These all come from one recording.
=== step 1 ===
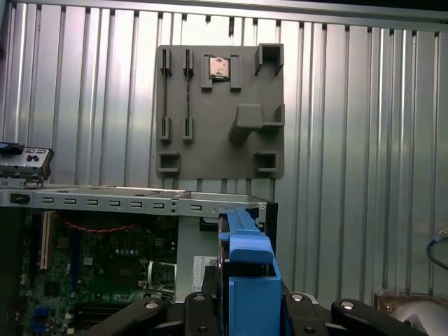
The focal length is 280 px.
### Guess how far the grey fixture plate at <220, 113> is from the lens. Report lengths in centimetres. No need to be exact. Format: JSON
{"result_cm": 45}

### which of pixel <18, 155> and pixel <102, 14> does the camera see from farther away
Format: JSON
{"result": "pixel <102, 14>"}

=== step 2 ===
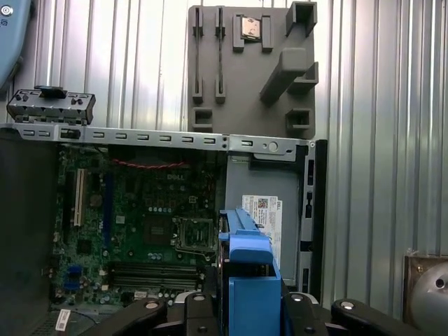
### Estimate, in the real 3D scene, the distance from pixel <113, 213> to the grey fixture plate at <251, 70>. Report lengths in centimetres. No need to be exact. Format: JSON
{"result_cm": 31}

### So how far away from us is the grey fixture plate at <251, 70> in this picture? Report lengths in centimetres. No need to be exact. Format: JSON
{"result_cm": 45}

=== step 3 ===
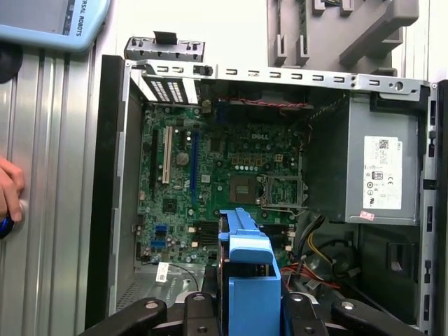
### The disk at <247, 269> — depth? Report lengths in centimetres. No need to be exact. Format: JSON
{"result_cm": 12}

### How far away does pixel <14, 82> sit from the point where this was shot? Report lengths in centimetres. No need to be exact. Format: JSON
{"result_cm": 44}

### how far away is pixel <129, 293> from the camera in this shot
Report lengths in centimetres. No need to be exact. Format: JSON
{"result_cm": 35}

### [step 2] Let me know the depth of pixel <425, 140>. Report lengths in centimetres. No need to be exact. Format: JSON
{"result_cm": 46}

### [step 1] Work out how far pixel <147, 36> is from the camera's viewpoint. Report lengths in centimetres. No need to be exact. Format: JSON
{"result_cm": 45}

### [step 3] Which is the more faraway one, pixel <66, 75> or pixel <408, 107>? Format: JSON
{"result": "pixel <66, 75>"}

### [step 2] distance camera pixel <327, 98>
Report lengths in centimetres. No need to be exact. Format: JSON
{"result_cm": 46}

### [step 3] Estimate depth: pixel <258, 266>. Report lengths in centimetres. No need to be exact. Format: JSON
{"result_cm": 12}

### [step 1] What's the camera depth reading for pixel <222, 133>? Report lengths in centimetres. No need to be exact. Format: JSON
{"result_cm": 45}

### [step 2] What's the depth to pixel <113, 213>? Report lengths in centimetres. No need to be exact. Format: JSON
{"result_cm": 42}

